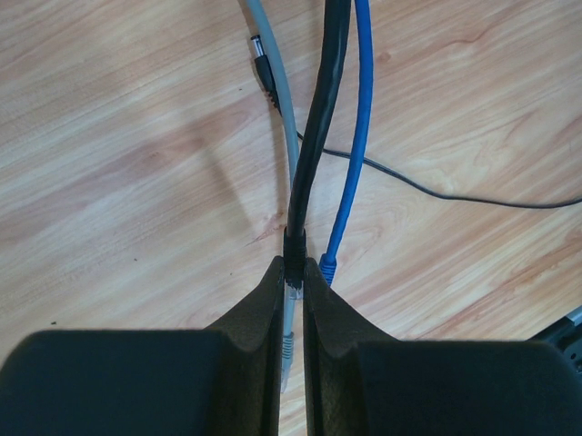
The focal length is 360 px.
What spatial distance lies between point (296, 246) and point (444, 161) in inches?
5.47

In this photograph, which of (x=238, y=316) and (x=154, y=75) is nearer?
(x=238, y=316)

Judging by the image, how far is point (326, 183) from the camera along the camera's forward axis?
0.208 meters

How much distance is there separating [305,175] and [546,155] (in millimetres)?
219

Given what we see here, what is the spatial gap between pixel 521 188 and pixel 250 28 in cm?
21.1

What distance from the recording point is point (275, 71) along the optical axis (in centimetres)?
17.4

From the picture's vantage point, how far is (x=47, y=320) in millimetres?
185

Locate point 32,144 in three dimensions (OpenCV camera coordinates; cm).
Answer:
(-12.2, -3.5, 16.1)

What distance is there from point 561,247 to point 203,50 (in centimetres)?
29.7

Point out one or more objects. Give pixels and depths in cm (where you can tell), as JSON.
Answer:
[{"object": "black cable", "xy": [318, 119]}, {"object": "blue cable", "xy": [356, 136]}, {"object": "grey cable", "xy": [288, 127]}, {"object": "barrel connector", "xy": [262, 56], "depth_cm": 17.3}]

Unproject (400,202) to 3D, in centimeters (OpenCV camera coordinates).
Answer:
(6.6, -1.2, 22.5)

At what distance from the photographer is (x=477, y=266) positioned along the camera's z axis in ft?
0.853

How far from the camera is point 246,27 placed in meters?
0.172

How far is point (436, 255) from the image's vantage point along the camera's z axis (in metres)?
0.246

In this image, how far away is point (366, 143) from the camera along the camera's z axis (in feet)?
0.681

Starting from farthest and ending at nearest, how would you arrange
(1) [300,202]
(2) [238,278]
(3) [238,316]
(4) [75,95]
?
(2) [238,278]
(4) [75,95]
(1) [300,202]
(3) [238,316]

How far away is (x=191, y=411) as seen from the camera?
29mm

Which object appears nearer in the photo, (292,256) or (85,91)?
(292,256)
